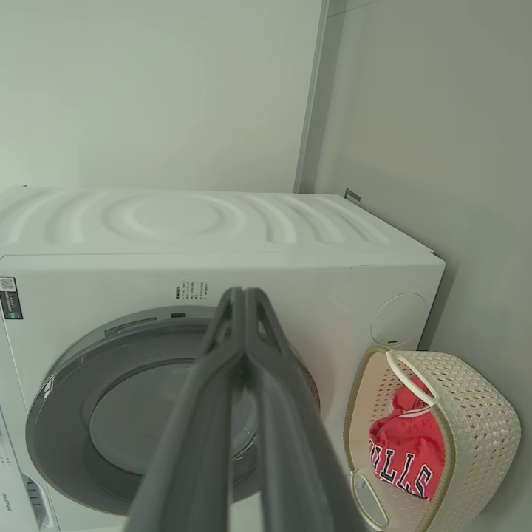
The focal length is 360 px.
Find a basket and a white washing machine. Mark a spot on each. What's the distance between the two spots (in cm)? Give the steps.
Basket: at (479, 425), depth ≈ 43.5 cm
White washing machine: at (66, 289), depth ≈ 50.8 cm
Difference in the image plane ≈ 56.4 cm
Depth difference = 50.8 - 43.5 = 7.3 cm
Straight-line distance = √(difference in the image plane² + depth difference²) = √(56.4² + 7.3²) = 56.9 cm
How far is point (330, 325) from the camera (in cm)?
56.8
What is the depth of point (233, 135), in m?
1.020
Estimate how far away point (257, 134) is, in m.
1.027
